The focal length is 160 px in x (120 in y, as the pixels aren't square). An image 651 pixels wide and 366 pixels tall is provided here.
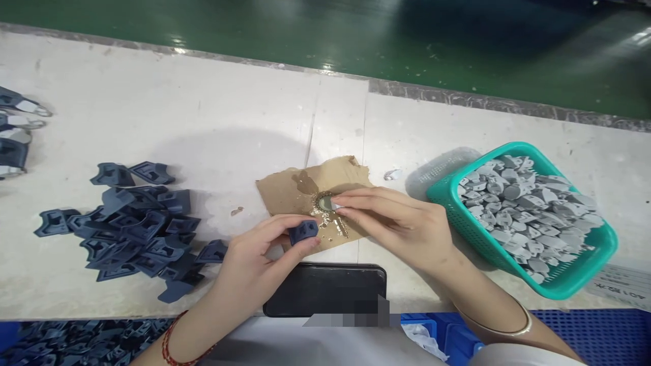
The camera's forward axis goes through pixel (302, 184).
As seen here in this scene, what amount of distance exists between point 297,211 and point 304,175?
63 mm

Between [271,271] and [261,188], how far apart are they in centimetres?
11.8

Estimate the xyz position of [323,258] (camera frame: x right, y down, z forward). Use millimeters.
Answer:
(26, 123, 203)

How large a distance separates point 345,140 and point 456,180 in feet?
0.477

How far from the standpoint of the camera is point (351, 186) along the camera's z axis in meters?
0.217

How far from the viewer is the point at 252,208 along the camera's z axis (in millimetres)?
202

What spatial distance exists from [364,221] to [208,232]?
180 millimetres

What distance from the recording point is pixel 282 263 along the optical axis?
0.145 meters

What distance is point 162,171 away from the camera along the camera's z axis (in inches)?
7.44

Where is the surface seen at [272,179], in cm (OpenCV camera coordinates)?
(-3.9, -1.1, 20.8)

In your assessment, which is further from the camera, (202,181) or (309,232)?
(202,181)

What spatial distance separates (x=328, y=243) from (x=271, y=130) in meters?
0.211

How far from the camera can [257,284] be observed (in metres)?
0.133

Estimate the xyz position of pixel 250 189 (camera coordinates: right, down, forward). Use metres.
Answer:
(-0.066, 0.007, 0.204)

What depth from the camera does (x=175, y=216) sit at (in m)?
0.179

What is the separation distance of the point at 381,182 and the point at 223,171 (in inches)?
8.39

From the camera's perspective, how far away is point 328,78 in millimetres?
239

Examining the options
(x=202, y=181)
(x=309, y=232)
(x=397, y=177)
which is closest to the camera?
(x=309, y=232)

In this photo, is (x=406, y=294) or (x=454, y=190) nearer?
(x=454, y=190)

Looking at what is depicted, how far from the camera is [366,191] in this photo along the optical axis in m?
0.164

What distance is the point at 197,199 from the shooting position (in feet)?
0.648

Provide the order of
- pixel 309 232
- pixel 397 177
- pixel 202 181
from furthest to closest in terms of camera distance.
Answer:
pixel 397 177, pixel 202 181, pixel 309 232
